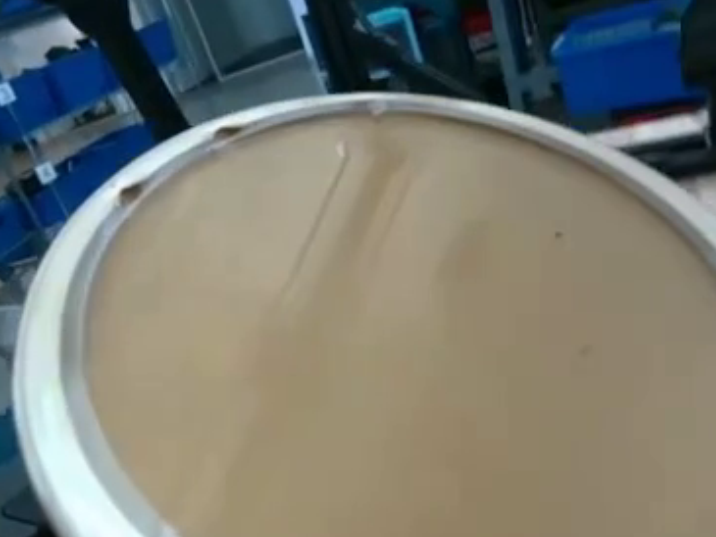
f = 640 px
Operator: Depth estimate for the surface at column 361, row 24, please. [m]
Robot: Approx. 0.697 meters.
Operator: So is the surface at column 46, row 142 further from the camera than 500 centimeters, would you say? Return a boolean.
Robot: False
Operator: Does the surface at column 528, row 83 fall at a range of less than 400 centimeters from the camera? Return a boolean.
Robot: True
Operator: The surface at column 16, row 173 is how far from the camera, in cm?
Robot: Approx. 377.7 centimeters.
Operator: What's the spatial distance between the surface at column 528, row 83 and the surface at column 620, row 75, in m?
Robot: Approx. 0.648 meters.
